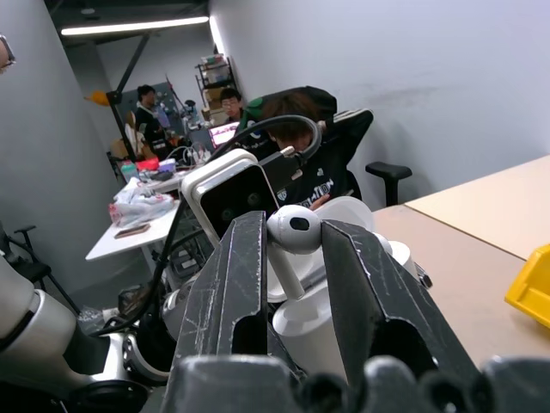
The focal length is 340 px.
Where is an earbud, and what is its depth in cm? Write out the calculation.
Position in the image: (295, 225)
Opposite edges: (294, 205), (294, 253)
Size in pixels = 253 - 205 = 48 px
Real size ≈ 1.5 cm
Depth = focal length · real size / size in pixels = 340 · 1.5 / 48 = 10.6 cm
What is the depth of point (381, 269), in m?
0.069
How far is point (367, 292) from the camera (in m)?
0.066
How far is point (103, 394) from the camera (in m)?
0.278
